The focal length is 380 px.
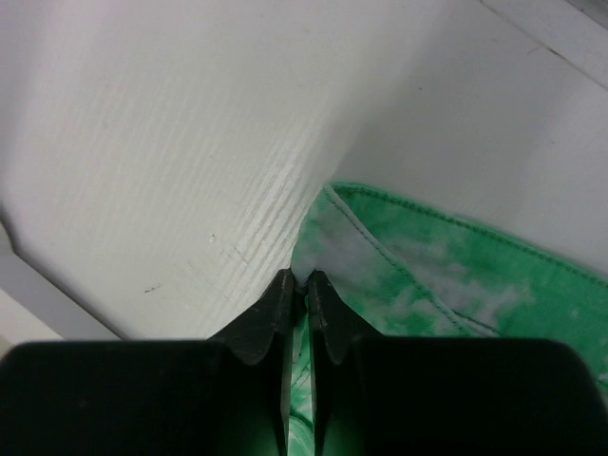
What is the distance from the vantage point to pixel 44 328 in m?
0.176

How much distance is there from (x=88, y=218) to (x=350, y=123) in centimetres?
13.0

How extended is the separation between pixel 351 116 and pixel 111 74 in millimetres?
102

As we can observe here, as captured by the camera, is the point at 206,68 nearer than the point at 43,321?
Yes

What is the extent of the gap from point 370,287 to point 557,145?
0.085 metres

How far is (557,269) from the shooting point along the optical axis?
0.457 feet

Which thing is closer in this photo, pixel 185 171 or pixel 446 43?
pixel 446 43

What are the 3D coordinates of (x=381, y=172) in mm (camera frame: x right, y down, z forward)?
(32, -21, 146)

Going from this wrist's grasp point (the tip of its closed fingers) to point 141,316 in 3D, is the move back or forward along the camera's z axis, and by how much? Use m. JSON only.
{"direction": "forward", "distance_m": 0.038}

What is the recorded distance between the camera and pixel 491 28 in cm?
12.7

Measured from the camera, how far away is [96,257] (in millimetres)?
183

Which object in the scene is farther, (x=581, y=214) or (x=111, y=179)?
(x=111, y=179)

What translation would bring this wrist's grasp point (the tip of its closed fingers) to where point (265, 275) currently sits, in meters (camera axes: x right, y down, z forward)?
(-0.016, 0.001, 0.018)

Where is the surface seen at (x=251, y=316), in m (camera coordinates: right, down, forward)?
(-0.012, 0.023, 0.094)

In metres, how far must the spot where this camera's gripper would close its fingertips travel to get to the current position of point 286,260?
0.017

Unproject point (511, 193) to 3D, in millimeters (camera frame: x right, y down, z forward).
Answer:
(79, -12, 139)

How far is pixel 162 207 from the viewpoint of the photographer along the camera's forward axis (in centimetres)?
16.8

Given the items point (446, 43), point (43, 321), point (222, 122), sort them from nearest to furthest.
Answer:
point (446, 43), point (222, 122), point (43, 321)

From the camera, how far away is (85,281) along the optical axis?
188 mm

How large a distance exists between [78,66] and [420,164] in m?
0.148

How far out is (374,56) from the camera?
0.136 metres

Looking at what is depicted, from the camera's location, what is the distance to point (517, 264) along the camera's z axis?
142 millimetres

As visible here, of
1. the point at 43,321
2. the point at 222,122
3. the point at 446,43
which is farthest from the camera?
the point at 43,321

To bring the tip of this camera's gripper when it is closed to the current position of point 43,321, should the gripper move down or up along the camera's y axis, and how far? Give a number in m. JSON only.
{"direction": "down", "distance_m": 0.024}

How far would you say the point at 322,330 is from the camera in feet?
0.280

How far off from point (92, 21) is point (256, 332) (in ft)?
0.483

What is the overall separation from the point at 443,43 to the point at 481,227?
0.068 metres
